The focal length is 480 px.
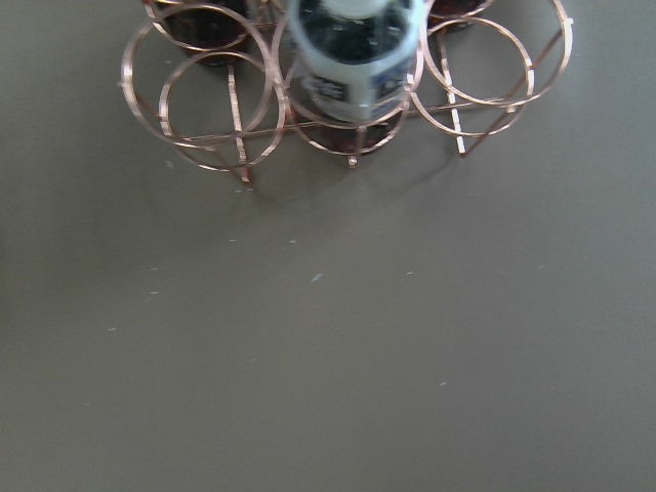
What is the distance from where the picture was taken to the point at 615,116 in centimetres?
38.6

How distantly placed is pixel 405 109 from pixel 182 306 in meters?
0.236

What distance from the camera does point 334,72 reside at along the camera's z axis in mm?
252

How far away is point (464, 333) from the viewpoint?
0.375 metres

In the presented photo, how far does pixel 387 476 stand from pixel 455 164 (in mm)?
251

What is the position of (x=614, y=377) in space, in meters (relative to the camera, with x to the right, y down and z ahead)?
(0.224, 0.101, 0.372)

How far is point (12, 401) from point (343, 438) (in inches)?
10.28

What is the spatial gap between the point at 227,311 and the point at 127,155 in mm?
149

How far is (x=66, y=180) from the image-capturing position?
15.04 inches

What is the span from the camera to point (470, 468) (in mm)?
369

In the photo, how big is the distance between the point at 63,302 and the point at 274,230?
6.94 inches

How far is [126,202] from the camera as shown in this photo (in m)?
0.381

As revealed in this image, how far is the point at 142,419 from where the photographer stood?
0.371 meters

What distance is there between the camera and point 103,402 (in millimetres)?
372

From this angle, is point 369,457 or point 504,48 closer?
point 369,457

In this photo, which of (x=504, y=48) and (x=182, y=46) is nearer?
(x=182, y=46)

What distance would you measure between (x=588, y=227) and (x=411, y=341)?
6.65 inches

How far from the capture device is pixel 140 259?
378mm

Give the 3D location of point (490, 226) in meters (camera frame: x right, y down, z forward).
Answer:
(0.129, -0.018, 0.380)

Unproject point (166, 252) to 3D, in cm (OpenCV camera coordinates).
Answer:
(-12.9, 0.3, 37.9)
